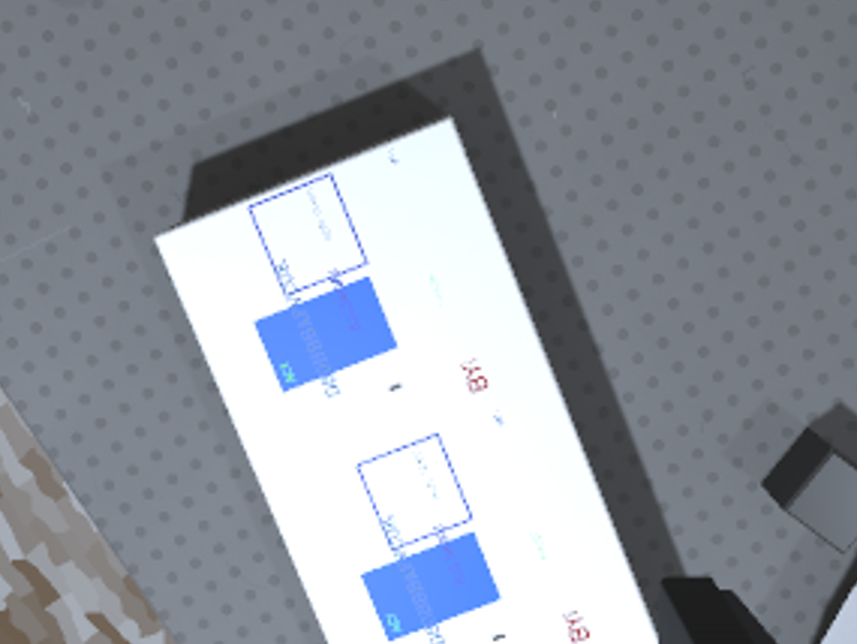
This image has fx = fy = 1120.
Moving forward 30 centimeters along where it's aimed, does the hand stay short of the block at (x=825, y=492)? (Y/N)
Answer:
N
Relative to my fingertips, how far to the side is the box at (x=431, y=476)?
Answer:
Right: 2.2 centimeters
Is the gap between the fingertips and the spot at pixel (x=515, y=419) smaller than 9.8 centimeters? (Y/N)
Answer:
N
